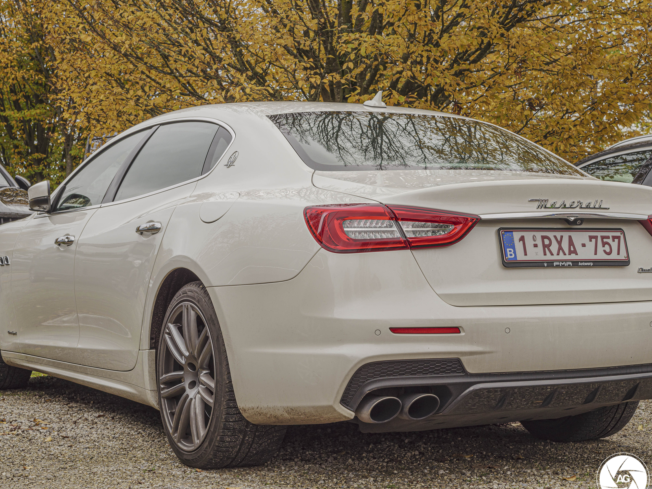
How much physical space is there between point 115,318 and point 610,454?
2391mm

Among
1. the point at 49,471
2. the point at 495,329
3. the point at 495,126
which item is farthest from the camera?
the point at 495,126

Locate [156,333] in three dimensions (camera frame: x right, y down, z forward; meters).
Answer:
(-0.76, 0.39, 4.18)

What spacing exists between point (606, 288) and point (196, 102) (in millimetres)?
7327

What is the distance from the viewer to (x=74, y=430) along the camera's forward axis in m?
4.79

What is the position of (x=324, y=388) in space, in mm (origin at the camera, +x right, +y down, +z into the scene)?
(-5, 499, 3246)

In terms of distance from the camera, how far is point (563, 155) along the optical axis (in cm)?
983

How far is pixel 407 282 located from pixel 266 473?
1.12 metres

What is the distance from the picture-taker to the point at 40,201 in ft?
18.5

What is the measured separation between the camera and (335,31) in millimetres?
9416

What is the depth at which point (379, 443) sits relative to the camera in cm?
439

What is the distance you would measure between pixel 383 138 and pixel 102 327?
171cm

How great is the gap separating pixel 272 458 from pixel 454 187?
1482 millimetres

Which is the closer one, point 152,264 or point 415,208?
point 415,208

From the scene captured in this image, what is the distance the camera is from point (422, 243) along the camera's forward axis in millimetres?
3225

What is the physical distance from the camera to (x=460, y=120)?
4.64 m

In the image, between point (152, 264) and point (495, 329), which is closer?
point (495, 329)

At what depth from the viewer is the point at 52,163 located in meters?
25.2

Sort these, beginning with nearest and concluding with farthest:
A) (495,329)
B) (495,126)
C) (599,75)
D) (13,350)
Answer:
(495,329)
(495,126)
(13,350)
(599,75)

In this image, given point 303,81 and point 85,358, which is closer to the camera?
point 85,358

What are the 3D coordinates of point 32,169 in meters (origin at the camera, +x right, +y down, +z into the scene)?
(-7.80, -1.99, 24.96)

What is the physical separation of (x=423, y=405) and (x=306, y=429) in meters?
1.53

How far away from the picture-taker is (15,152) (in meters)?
25.0
